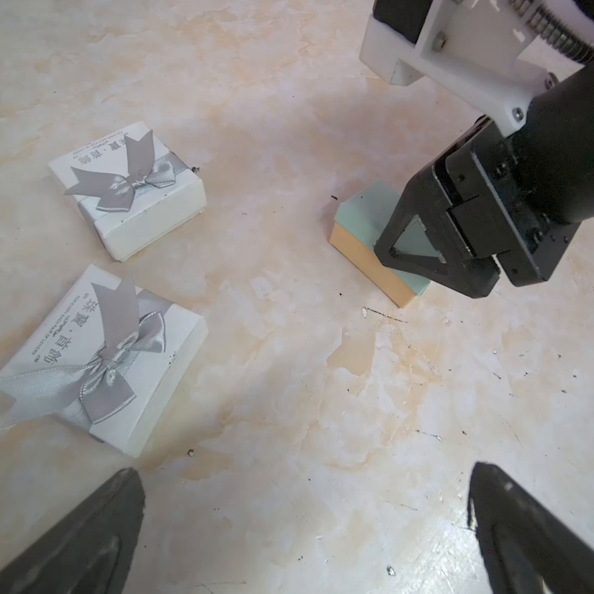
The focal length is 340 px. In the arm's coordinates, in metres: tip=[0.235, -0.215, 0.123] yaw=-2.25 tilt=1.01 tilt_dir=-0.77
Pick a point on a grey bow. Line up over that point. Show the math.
Grey bow: pixel (45, 391)
Going straight down, the gripper lands at: (275, 498)
Gap right in the picture ~ -0.113 m
Gap up in the picture ~ 0.040 m
Picture right, in the arm's axes = (cos(yaw), sin(yaw)) = (cos(-2.25), sin(-2.25)) = (-0.628, -0.778)
Picture up, in the arm's axes = (-sin(yaw), cos(yaw)) = (0.778, -0.628)
Move = gap right * picture right + gap up * picture up = -0.113 * (-0.628, -0.778) + 0.040 * (0.778, -0.628) = (0.102, 0.063) m
Goal = tip + move = (0.235, -0.215) + (0.102, 0.063) = (0.337, -0.152) m
Distance to move = sqrt(0.102**2 + 0.063**2) = 0.120 m
Lined up before moving (within 0.02 m)? 0.120 >= 0.02, so no
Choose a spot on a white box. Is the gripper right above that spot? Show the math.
White box: pixel (164, 207)
Going straight down, the gripper lands at: (275, 498)
Gap right in the picture ~ -0.085 m
Gap up in the picture ~ 0.160 m
Picture right, in the arm's axes = (cos(yaw), sin(yaw)) = (cos(-2.25), sin(-2.25)) = (-0.628, -0.778)
Picture up, in the arm's axes = (-sin(yaw), cos(yaw)) = (0.778, -0.628)
Move = gap right * picture right + gap up * picture up = -0.085 * (-0.628, -0.778) + 0.160 * (0.778, -0.628) = (0.178, -0.034) m
Goal = tip + move = (0.235, -0.215) + (0.178, -0.034) = (0.413, -0.249) m
Distance to move = sqrt(0.178**2 + (-0.034)**2) = 0.181 m
Lined up (within 0.02 m)? 0.181 >= 0.02, so no
